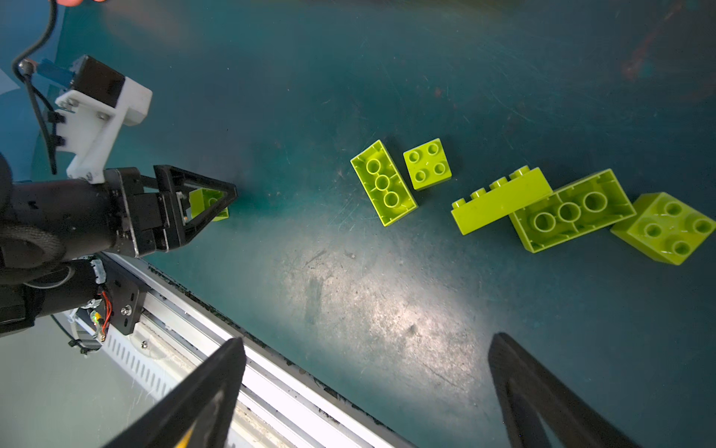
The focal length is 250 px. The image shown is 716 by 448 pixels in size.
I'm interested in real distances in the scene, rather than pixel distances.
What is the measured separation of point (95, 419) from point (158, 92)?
17.48 inches

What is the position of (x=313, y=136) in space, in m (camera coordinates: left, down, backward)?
(0.045, -0.079, -0.267)

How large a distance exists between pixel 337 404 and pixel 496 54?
0.334 m

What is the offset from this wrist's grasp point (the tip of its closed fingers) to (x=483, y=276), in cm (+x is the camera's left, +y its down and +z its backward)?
(-10.3, -0.4, -11.8)

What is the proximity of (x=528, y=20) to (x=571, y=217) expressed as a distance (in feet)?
0.506

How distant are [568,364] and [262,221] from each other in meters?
0.302

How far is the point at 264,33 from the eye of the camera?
11.45 inches

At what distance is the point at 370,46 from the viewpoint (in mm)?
250

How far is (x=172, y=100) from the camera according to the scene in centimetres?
33.5

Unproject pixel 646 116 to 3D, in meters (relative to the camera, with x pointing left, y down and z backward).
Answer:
(-0.212, -0.068, -0.181)

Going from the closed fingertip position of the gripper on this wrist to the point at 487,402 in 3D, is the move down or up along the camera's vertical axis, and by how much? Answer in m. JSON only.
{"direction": "down", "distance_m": 0.093}

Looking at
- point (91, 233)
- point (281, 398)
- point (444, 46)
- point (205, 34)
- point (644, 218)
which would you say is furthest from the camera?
point (205, 34)

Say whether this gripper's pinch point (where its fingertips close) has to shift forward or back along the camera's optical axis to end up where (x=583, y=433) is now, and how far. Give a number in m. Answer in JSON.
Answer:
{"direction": "back", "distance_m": 0.037}

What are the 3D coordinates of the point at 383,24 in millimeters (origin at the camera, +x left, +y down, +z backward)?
(-27, -175, -246)

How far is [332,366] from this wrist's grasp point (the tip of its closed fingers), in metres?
0.184

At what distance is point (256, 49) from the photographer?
0.964 ft

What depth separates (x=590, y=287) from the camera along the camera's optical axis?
0.619 ft

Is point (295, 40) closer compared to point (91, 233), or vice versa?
point (91, 233)

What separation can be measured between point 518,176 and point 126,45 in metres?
0.536

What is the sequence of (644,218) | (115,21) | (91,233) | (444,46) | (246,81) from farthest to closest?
1. (115,21)
2. (246,81)
3. (444,46)
4. (91,233)
5. (644,218)

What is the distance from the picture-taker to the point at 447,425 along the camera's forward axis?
0.218 metres

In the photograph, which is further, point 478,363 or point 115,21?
point 115,21

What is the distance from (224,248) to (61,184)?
0.478ft

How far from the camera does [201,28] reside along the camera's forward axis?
0.323 meters

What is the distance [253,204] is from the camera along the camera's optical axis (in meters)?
0.289

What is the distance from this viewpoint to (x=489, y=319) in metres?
0.209
